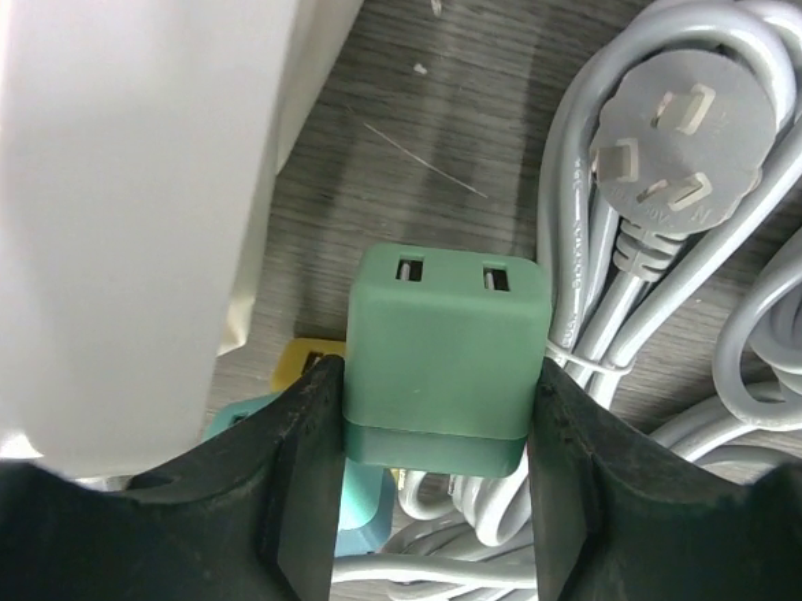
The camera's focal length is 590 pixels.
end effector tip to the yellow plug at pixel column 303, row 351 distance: 53 mm.
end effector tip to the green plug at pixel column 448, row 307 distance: 40 mm.
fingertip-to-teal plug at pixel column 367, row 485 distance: 38 mm.
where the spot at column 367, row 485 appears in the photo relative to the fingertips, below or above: Below.
